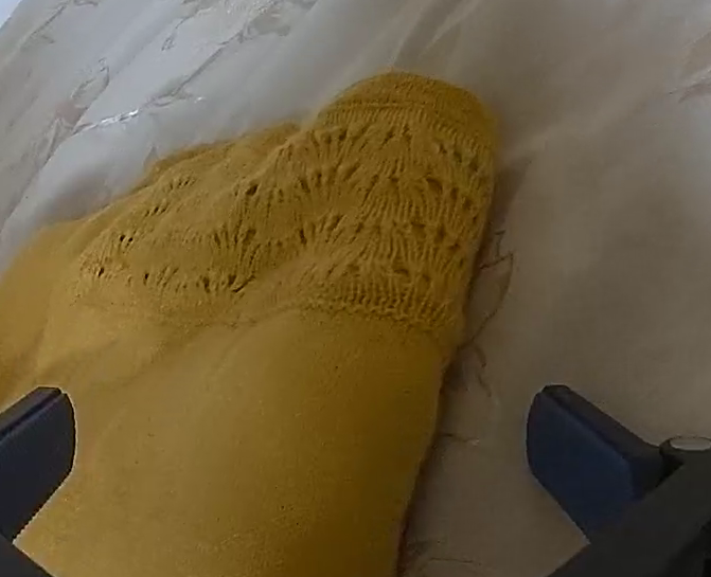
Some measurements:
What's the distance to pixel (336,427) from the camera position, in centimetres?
12.9 centimetres

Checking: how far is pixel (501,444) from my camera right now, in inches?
5.9 inches

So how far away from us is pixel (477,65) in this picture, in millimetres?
214 millimetres

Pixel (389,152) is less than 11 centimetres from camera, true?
no

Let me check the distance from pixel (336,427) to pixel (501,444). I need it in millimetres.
37 millimetres

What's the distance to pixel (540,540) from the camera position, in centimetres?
13.1 centimetres

